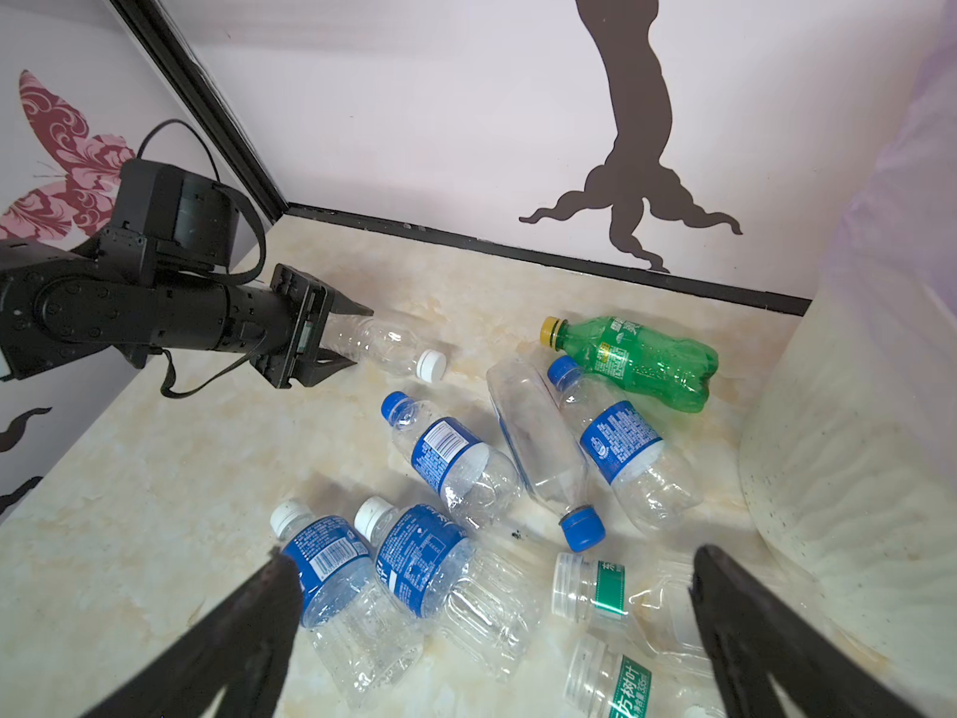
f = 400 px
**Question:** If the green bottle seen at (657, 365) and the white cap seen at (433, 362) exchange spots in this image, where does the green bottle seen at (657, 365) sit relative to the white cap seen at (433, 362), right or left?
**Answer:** left

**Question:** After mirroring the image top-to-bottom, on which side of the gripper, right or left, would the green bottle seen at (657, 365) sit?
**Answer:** right

